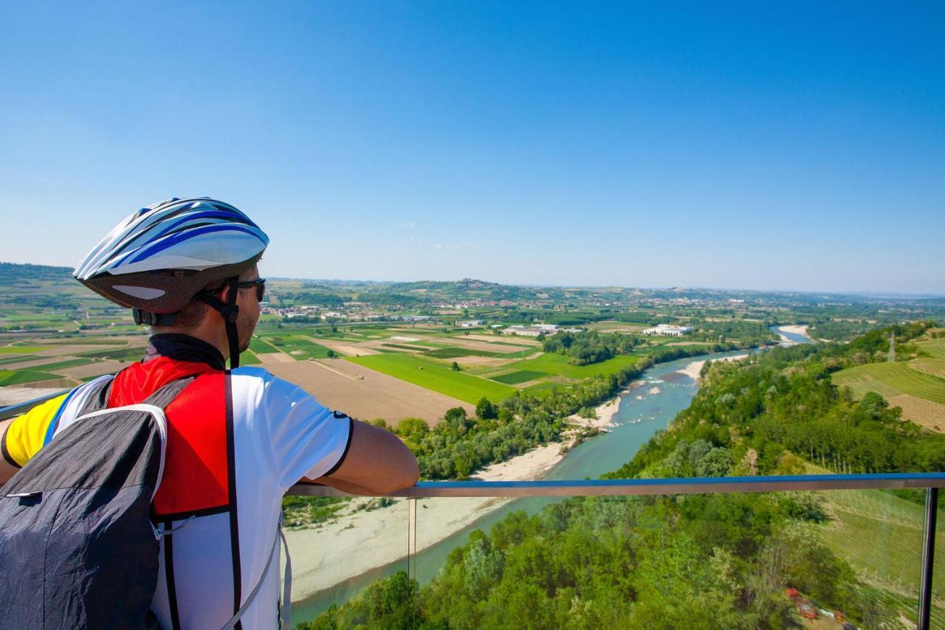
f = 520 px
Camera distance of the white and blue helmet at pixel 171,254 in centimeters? 74.2
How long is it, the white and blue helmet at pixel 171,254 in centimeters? 27.0
